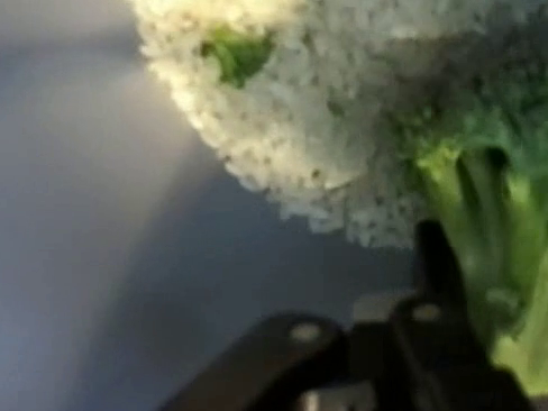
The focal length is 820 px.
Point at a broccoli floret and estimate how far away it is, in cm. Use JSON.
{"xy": [231, 47], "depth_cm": 15.9}
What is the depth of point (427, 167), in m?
0.153
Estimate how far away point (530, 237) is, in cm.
14.2
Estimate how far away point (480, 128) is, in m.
0.146
